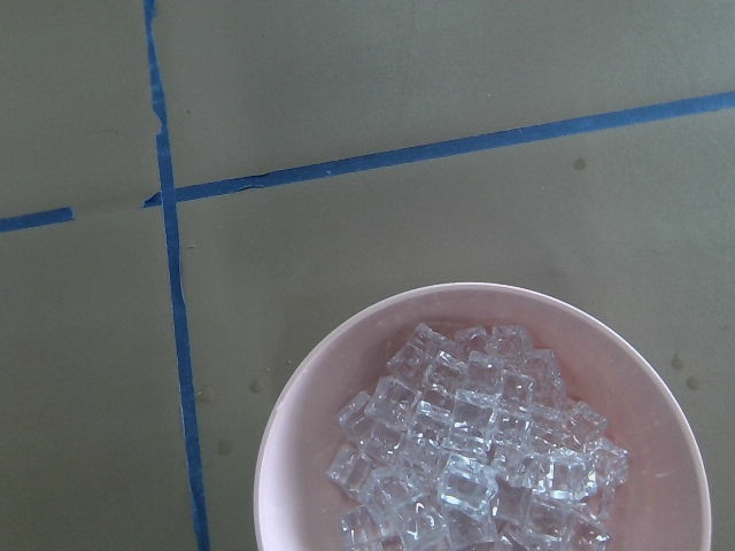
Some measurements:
what is distance of the point at column 208, row 268 to the camera
Report lengths in millimeters.
Answer:
363 mm.
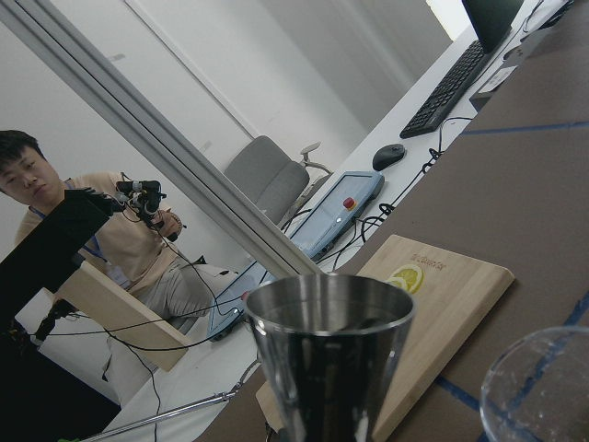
what is distance of the point at column 266, row 242 to the camera
Report lengths in millimeters.
Answer:
678 mm.
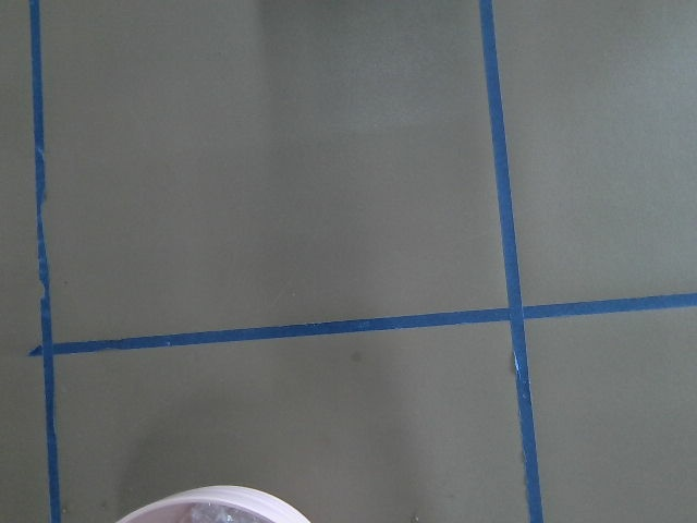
what is distance of the point at column 87, row 59 to the camera
Report lengths in millimeters.
Answer:
452 mm.
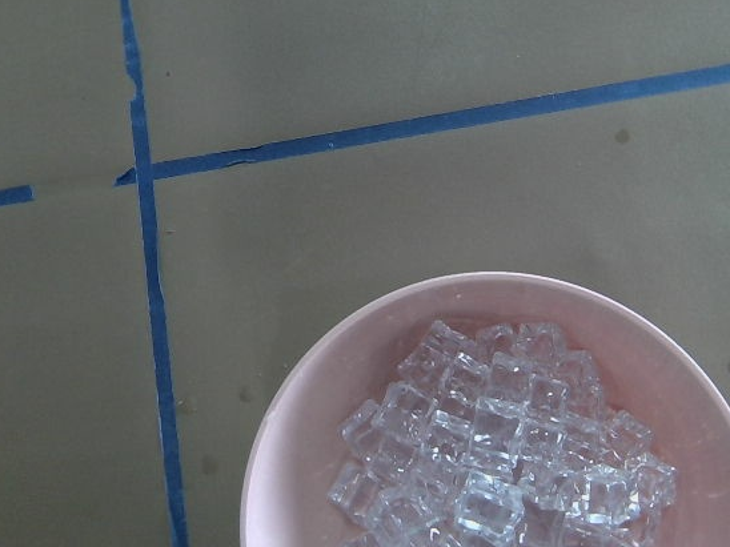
what is distance of the point at column 548, row 394 to the camera
Report lengths in millimeters.
Answer:
288 mm.
